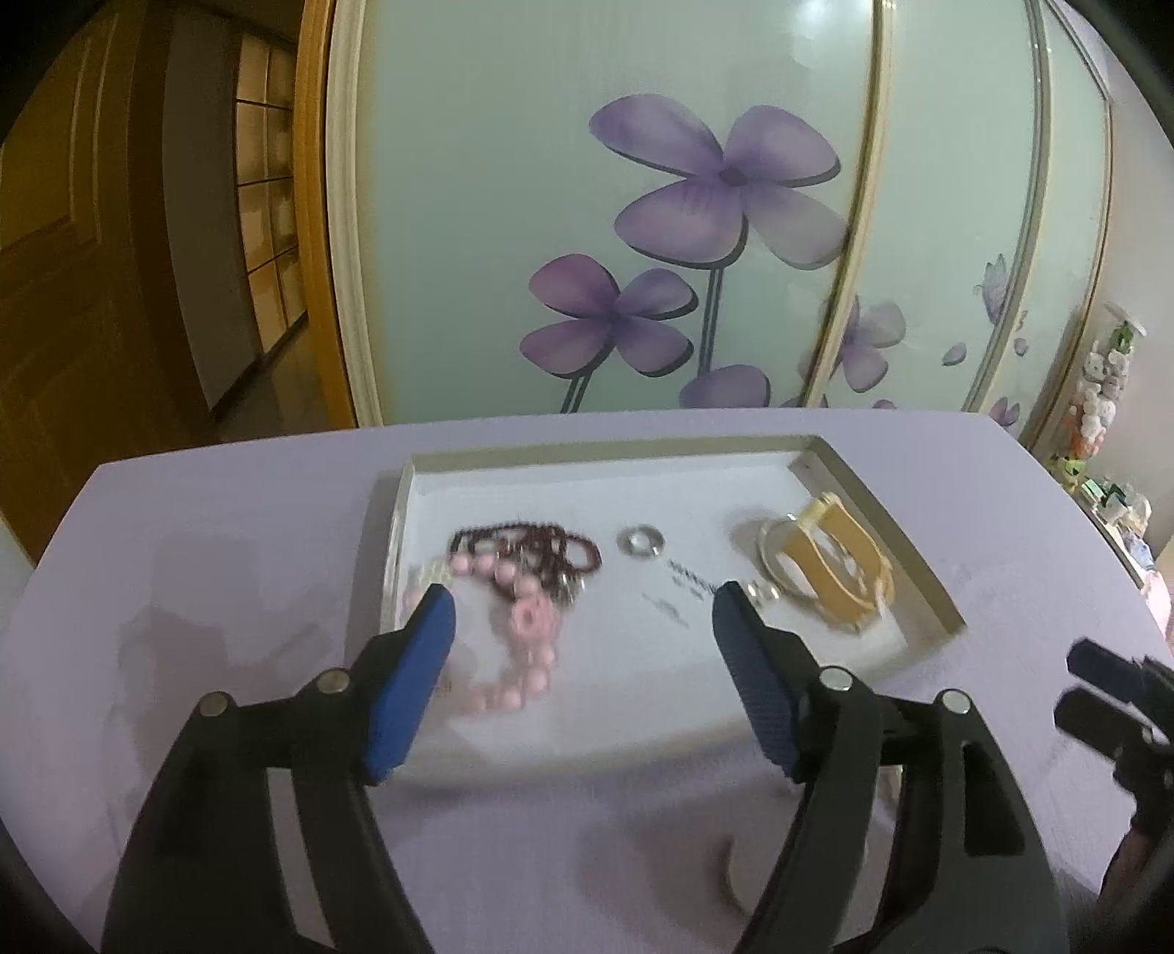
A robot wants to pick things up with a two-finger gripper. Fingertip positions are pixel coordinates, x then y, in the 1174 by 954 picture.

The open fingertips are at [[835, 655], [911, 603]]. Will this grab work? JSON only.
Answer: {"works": false, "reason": "slips"}

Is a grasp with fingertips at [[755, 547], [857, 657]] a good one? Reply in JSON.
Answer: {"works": false, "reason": "slips"}

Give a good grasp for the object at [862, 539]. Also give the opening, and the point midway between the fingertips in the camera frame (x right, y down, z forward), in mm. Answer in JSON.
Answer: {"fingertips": [[787, 528], [886, 628]], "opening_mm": 89, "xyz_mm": [144, 56, 228]}

